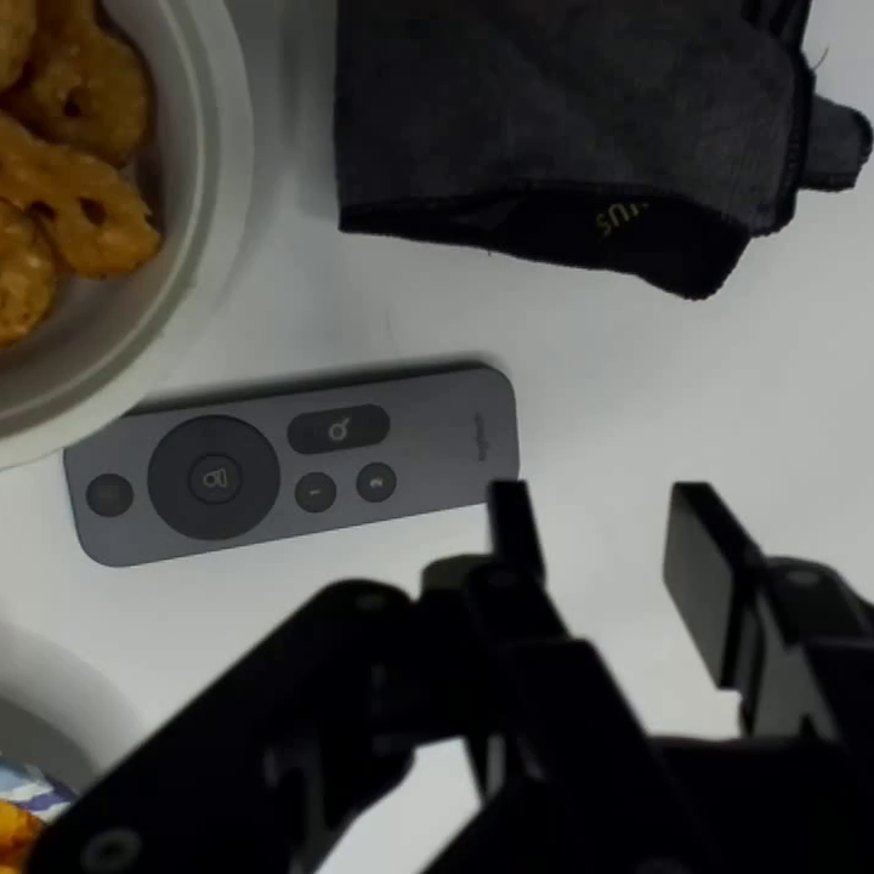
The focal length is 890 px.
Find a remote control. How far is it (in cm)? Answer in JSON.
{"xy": [205, 477], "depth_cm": 27.1}
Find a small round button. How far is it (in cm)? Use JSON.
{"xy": [313, 489], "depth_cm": 28.1}
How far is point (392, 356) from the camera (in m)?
0.285
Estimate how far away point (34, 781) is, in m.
0.245
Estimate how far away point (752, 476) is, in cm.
33.6
